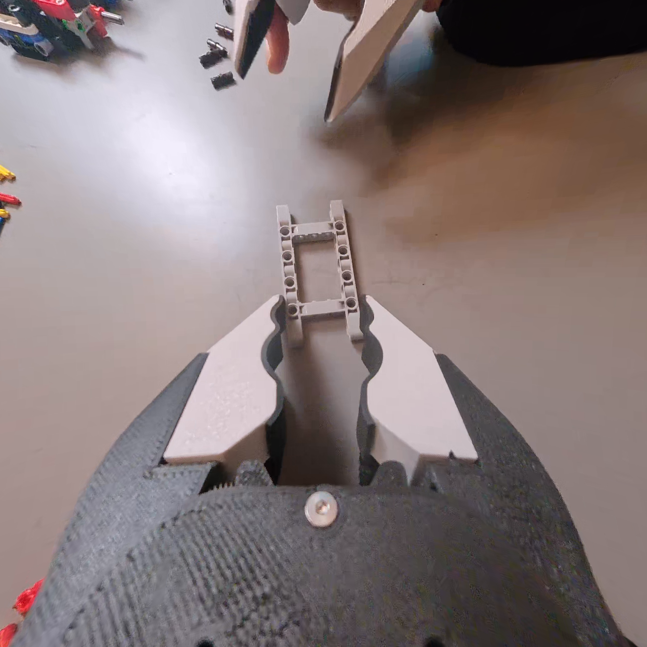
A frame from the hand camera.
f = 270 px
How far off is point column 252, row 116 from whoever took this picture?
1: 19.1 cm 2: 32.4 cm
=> 1
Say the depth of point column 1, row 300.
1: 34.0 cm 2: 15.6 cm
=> 2
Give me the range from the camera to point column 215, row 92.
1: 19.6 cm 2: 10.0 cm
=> 1
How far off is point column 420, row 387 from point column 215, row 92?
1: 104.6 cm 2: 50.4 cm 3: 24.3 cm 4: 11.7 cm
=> 3
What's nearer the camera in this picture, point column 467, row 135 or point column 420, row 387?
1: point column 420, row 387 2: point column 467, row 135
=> 1
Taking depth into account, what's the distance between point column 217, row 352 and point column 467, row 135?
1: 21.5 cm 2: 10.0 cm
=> 1
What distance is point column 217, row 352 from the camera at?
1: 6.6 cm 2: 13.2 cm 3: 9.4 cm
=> 3
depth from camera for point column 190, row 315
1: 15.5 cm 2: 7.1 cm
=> 1
